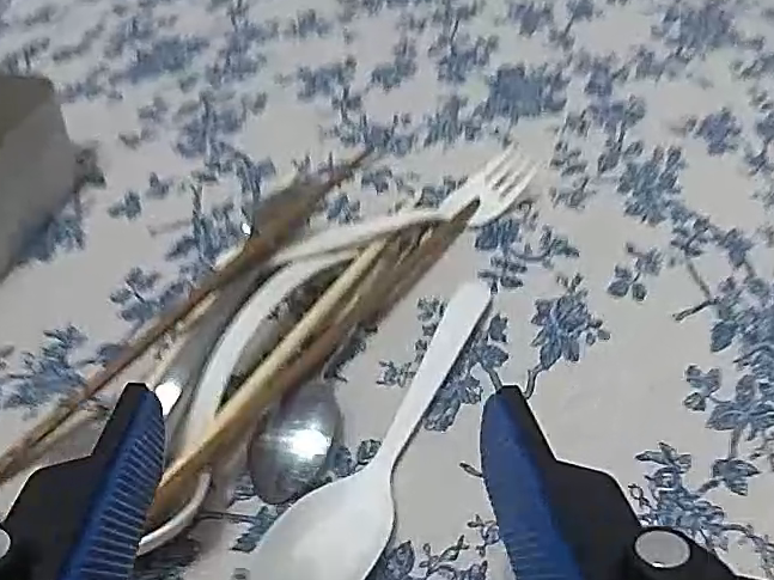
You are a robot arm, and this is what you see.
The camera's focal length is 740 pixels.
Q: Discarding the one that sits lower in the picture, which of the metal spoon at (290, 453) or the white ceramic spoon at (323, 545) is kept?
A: the metal spoon
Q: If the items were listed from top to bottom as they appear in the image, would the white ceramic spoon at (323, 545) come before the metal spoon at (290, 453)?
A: no
